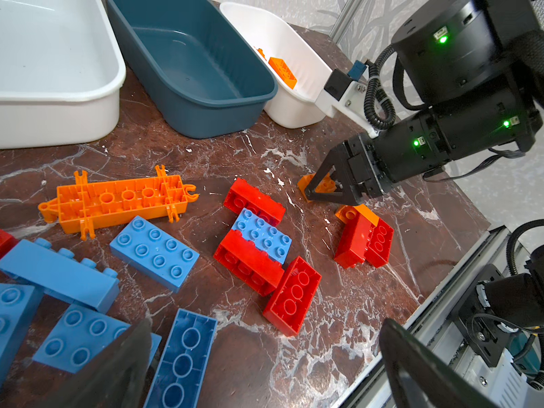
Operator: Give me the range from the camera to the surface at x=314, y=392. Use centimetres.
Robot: 20.6 cm
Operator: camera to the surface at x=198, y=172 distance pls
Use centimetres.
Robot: 27.1 cm
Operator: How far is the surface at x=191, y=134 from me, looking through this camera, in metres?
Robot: 0.279 m
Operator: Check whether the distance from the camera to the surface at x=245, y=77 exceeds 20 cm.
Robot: Yep
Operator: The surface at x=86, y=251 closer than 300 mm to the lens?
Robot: Yep
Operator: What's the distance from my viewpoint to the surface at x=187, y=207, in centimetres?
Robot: 24.3 cm
